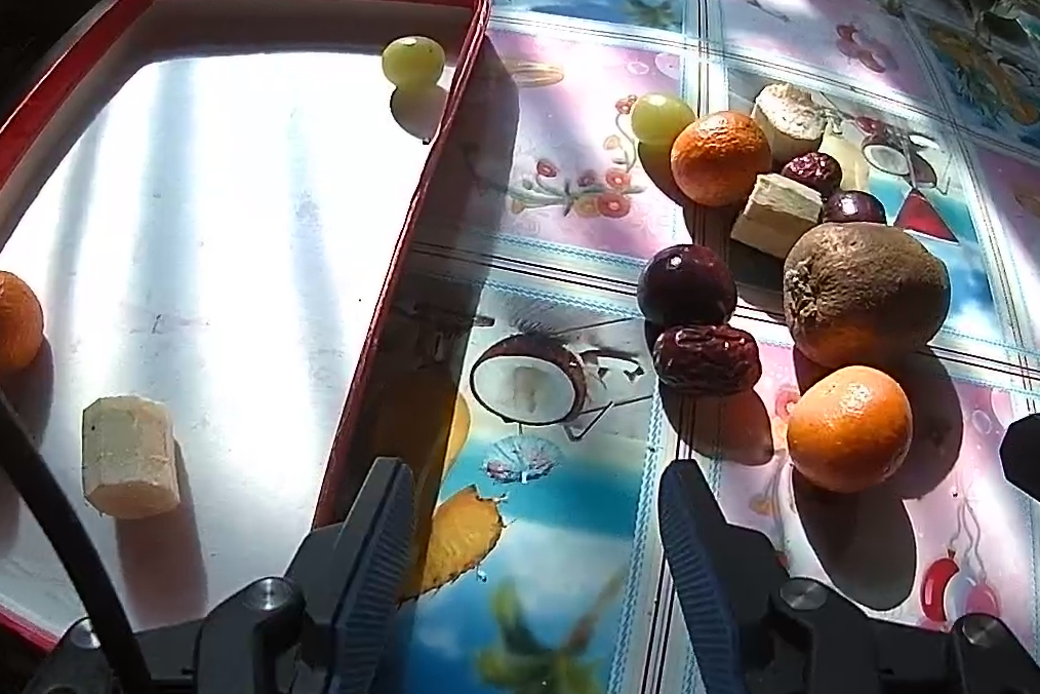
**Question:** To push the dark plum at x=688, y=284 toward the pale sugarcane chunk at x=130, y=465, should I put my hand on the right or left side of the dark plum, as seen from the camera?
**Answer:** right

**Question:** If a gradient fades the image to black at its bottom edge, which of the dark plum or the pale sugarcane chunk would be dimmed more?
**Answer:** the pale sugarcane chunk

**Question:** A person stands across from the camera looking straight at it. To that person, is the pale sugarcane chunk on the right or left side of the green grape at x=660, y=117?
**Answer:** right

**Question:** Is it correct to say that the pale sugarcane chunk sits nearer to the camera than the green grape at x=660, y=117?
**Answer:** yes

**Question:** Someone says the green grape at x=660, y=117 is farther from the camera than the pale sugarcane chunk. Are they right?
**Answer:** yes

